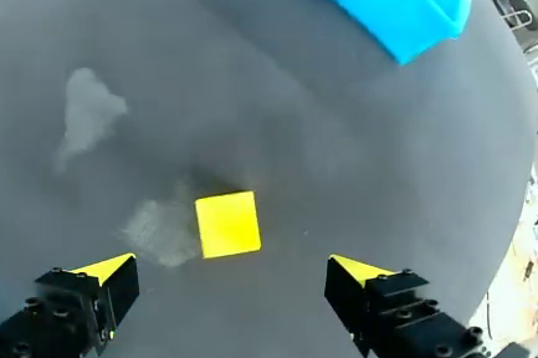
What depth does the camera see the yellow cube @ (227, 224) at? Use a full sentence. The camera is separated from the yellow cube @ (227, 224) by 13.0cm.
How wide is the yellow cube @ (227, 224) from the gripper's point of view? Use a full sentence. The yellow cube @ (227, 224) has a width of 3.1cm.
